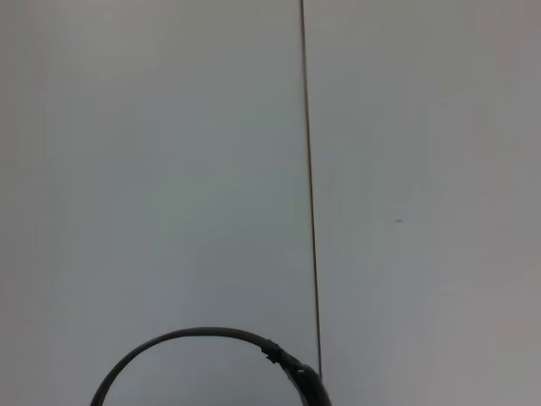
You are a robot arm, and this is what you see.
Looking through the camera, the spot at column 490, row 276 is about 19 in away.
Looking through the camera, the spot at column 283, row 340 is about 20 in away.
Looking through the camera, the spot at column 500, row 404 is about 19 in away.
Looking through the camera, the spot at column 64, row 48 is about 22 in away.
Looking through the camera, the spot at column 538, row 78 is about 19 in away.
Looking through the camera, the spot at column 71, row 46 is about 22 in away.
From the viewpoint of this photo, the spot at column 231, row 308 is 20 in away.
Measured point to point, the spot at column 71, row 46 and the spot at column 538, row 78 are 17 in apart.
